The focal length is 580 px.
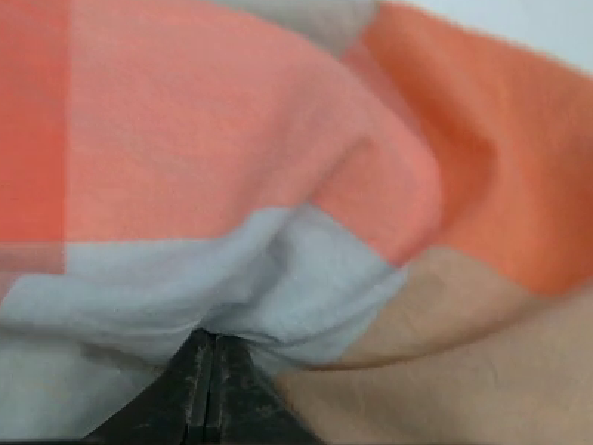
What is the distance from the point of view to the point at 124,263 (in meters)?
0.141

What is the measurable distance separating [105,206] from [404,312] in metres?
0.088

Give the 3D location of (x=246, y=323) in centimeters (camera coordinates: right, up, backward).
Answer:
(-1.3, -2.6, -14.5)

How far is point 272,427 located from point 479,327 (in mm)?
110

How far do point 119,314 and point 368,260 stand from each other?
73 millimetres

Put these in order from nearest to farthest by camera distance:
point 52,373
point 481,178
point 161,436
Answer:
point 161,436 < point 52,373 < point 481,178

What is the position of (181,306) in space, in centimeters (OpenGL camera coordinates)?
(-2.8, -2.0, -13.6)

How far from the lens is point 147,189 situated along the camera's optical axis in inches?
6.07

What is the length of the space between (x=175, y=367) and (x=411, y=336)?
0.258ft

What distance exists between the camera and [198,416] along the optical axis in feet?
0.291

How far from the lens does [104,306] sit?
13.3 centimetres

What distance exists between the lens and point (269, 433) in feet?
0.262

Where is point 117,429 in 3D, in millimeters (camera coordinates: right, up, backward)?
(-27, -31, -81)

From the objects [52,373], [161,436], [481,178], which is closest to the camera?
[161,436]

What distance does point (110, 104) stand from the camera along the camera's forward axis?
0.168 metres

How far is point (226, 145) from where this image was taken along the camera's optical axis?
16.7 cm

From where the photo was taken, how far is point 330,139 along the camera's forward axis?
0.576ft

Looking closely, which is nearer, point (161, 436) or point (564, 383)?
point (161, 436)

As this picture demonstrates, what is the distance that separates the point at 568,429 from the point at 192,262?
0.377 ft

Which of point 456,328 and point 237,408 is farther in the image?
point 456,328

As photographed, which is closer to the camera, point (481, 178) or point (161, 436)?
point (161, 436)

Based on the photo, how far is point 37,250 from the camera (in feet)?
0.460

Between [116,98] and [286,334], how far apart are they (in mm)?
85
